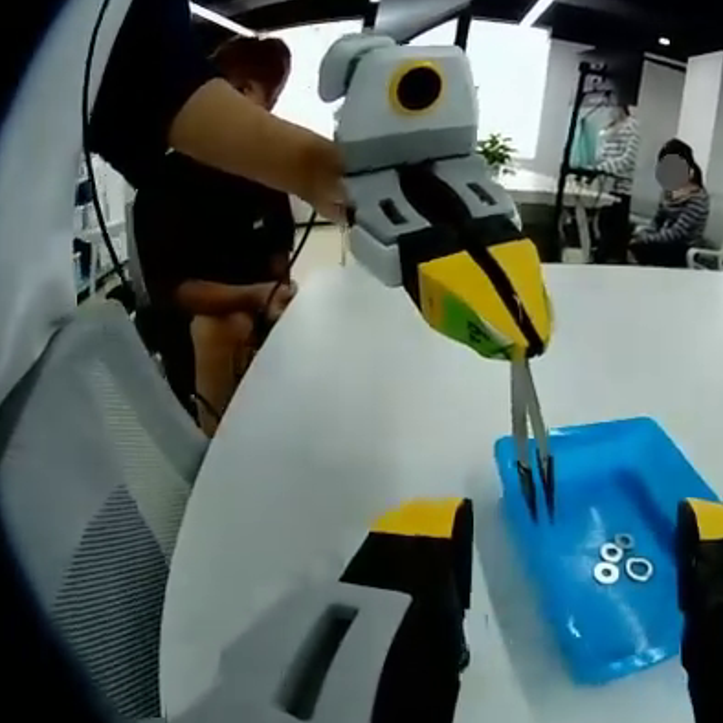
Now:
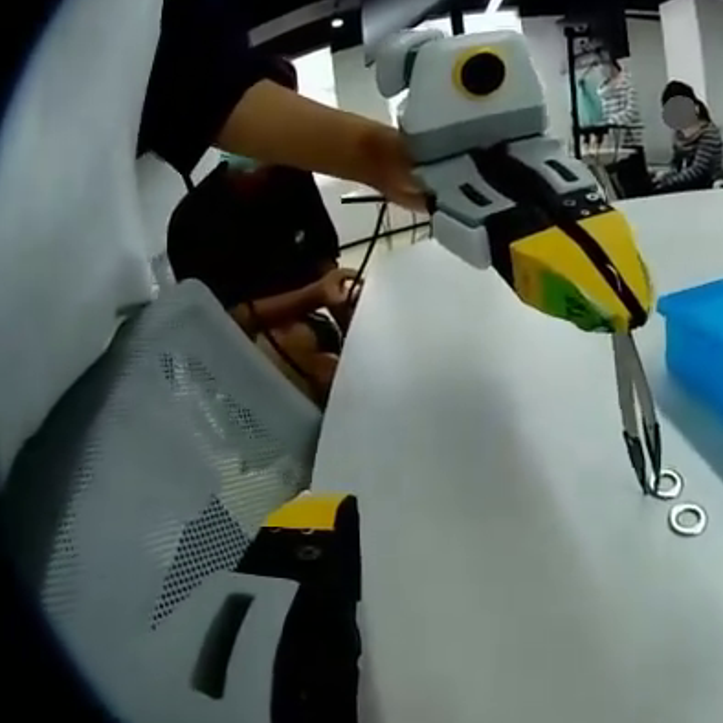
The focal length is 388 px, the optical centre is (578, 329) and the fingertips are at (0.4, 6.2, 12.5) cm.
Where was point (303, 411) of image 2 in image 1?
[192, 435]
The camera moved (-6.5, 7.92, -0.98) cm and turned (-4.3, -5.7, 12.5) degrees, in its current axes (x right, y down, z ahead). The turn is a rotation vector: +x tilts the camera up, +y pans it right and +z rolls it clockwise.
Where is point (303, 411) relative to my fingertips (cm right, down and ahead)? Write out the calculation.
Same point in image 1: (192, 435)
Lens distortion: too large to triangulate
Depth ≈ 24.6 cm
Right of the camera ≈ -21.8 cm
Down from the camera ≈ 6.6 cm
From the fingertips = (right, down, depth) − fingertips = (-21.8, 6.6, 24.6) − (0.4, 6.2, 12.5) = (-22.2, 0.4, 12.1) cm
Between the fingers? no
